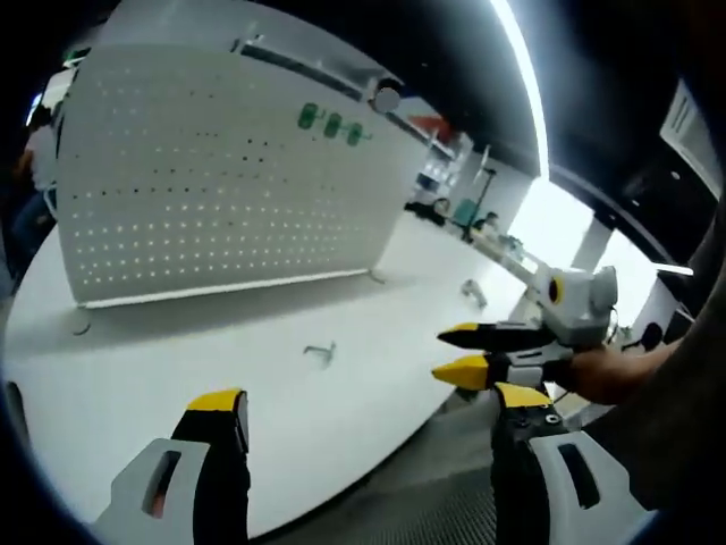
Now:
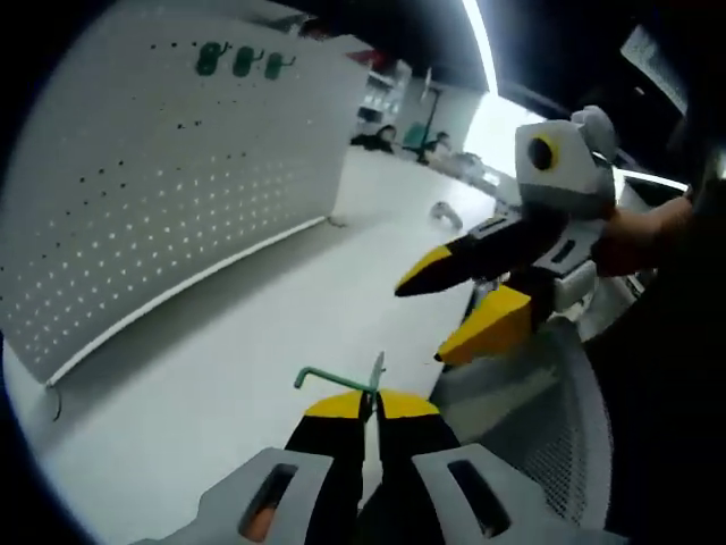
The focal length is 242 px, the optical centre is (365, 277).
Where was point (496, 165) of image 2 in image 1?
[535, 253]
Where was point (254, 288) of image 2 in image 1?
[286, 311]
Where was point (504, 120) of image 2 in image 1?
[551, 207]
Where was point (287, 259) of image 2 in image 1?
[320, 297]
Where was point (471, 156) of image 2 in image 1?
[514, 240]
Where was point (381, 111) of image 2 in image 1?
[438, 182]
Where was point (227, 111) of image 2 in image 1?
[302, 159]
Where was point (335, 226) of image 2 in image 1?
[374, 280]
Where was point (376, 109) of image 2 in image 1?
[433, 178]
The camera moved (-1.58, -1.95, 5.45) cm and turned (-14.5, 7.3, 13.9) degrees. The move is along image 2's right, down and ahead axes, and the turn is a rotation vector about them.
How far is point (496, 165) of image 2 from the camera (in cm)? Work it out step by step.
Match in image 1: (535, 253)
Lens distortion: too large to triangulate
Depth ≈ 410.3 cm
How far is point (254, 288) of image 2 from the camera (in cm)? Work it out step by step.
Match in image 1: (286, 311)
Lens distortion: too large to triangulate
Depth ≈ 33.5 cm
